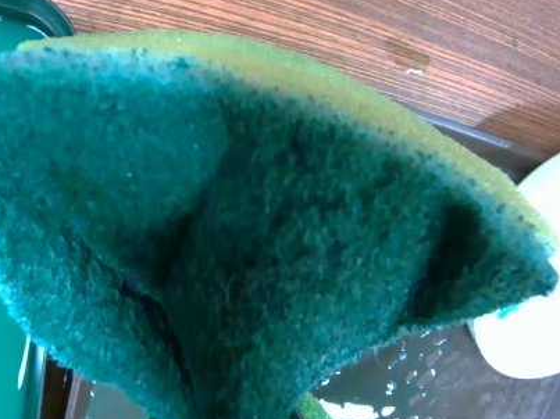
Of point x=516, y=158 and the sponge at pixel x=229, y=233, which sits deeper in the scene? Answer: Point x=516, y=158.
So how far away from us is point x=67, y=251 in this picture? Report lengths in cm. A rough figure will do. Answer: 6 centimeters.
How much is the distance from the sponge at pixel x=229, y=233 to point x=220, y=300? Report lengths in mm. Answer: 10 millimeters.
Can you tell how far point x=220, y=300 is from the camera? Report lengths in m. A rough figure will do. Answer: 0.06 meters.
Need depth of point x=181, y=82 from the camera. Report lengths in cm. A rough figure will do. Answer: 5 centimeters.
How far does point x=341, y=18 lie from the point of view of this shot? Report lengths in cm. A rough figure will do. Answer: 24 centimeters.
